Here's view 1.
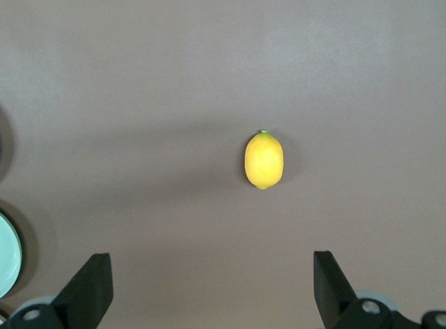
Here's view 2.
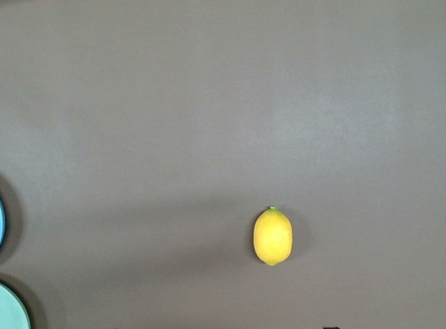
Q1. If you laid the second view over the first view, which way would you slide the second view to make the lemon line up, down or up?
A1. up

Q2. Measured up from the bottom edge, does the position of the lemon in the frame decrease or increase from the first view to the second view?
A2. decrease

